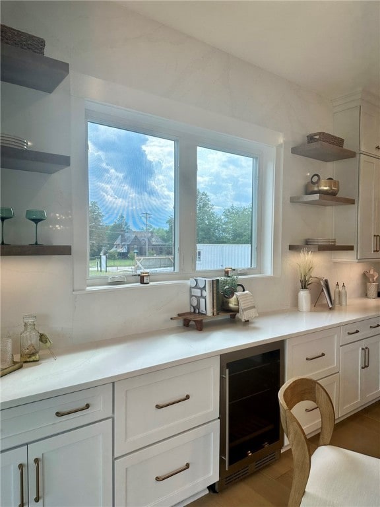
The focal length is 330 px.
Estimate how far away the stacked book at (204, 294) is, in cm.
223.2
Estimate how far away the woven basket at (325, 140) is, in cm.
287.8
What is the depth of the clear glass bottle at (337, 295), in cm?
317.2
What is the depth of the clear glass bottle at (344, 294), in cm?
315.4
